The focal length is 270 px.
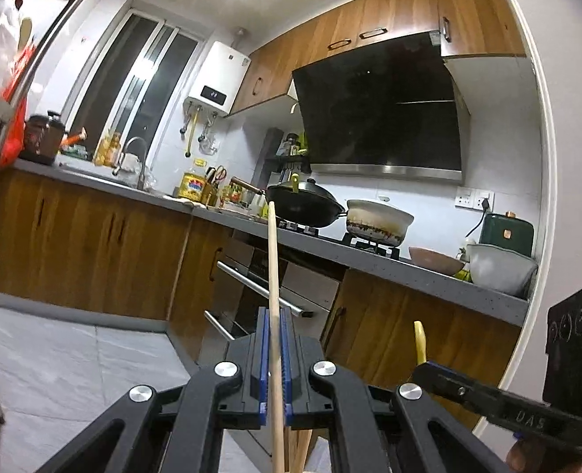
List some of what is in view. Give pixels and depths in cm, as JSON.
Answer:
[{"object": "black range hood", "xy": [382, 115], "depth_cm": 108.8}, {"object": "L-shaped grey counter", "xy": [364, 261], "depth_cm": 57.6}]

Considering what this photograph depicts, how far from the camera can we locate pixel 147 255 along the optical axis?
1.31 m

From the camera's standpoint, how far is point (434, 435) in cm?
5.3

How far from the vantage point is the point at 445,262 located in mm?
599

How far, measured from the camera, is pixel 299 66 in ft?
4.39

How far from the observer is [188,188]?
1.67 m

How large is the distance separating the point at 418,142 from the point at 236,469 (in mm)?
1408

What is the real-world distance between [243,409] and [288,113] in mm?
1759

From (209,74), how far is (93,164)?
1.04 m

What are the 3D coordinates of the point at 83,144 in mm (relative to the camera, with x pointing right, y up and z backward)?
(-1456, 684, -1450)

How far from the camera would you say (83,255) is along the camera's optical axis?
1.07 m

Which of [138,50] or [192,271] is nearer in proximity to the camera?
[192,271]

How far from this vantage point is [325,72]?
1198 millimetres

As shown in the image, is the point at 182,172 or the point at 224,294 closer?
the point at 224,294

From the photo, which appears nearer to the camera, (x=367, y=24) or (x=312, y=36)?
(x=367, y=24)

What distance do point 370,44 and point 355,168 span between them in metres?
0.63

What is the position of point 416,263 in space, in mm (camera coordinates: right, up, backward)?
(334, -67, -667)

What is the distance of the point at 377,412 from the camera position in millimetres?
65
